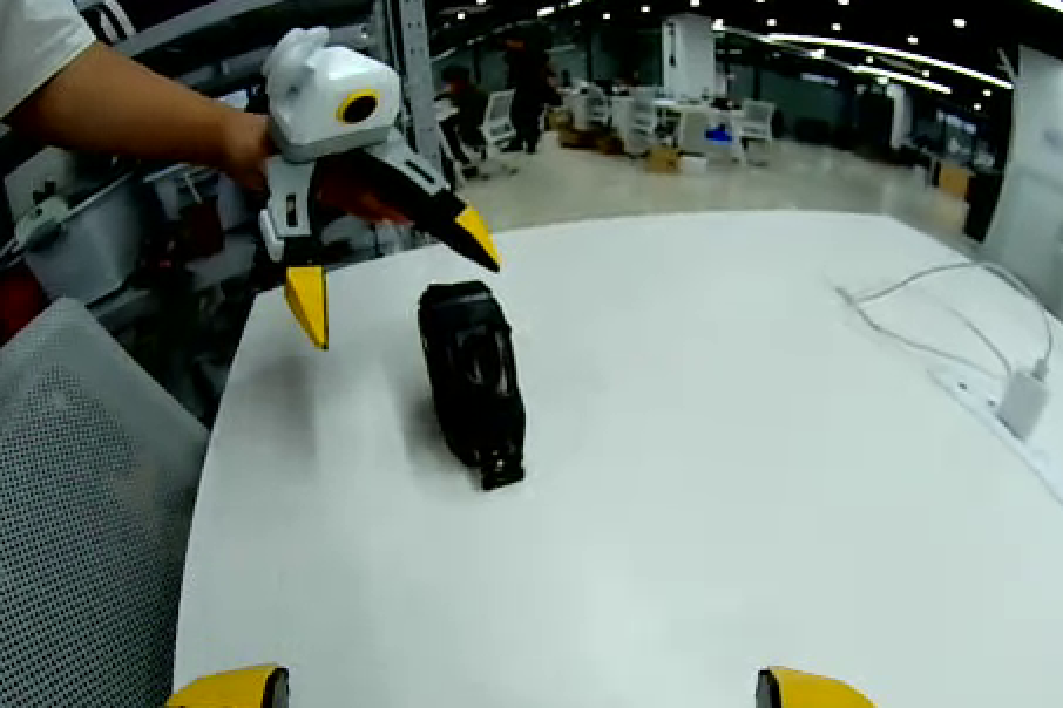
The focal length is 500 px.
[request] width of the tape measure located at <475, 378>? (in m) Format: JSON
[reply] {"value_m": 0.047}
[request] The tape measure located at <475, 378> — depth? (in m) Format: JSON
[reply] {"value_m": 0.258}
